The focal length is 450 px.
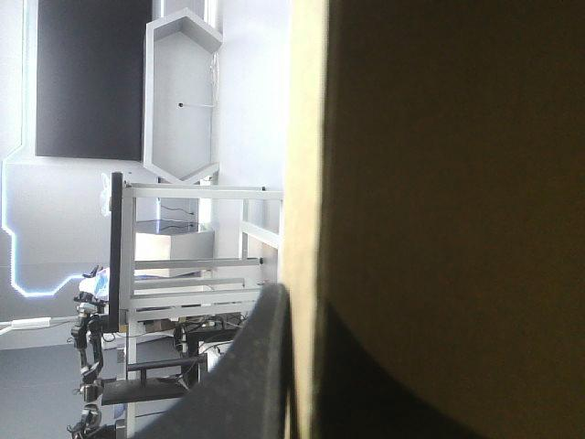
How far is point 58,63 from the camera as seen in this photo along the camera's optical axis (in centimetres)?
536.1

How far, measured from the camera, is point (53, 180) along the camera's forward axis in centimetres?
548.6

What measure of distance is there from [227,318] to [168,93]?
338.0cm

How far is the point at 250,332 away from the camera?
0.090 metres

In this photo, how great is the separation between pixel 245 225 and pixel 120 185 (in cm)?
146.9

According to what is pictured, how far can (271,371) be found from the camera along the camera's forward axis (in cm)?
7.8

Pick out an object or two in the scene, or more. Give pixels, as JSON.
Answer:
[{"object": "white wall", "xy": [246, 91]}, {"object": "white metal rack", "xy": [196, 188]}]

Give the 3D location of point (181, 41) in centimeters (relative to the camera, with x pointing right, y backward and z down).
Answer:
(-131.9, -558.3, -191.2)

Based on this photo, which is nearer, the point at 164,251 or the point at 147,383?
the point at 147,383

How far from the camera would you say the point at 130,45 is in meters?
5.569

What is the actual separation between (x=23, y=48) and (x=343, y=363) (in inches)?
247.67

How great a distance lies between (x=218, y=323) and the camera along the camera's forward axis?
309.7 cm

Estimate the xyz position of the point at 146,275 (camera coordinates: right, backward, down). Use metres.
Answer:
(-1.126, -3.596, 0.624)

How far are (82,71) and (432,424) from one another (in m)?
6.122

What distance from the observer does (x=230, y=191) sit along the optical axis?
9.450 feet

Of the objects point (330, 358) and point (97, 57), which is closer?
point (330, 358)

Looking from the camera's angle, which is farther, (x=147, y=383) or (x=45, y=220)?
(x=45, y=220)

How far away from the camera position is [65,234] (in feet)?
18.366
